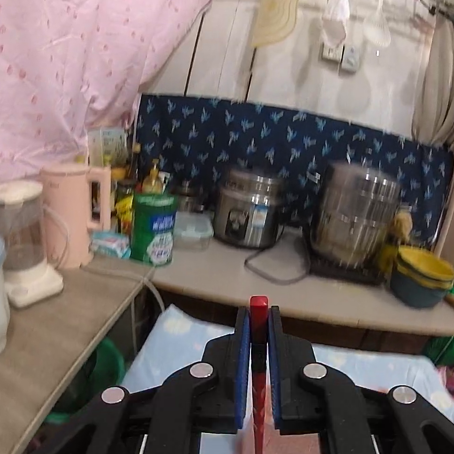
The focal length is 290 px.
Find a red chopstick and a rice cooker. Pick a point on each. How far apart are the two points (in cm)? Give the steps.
Red chopstick: pixel (259, 385), depth ~ 11.5 cm
Rice cooker: pixel (251, 210), depth ~ 95.0 cm
Offset across the image ~ 15.8 cm
Depth offset = 95.0 - 11.5 = 83.5 cm
Distance = sqrt(offset across the image**2 + depth offset**2) = sqrt(15.8**2 + 83.5**2) = 85.0 cm
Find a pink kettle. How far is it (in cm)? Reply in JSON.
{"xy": [77, 210], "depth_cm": 57.5}
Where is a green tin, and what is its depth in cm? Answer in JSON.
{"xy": [154, 229], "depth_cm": 72.4}
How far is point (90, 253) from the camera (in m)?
0.654
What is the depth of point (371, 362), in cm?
60.2
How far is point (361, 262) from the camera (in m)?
0.928
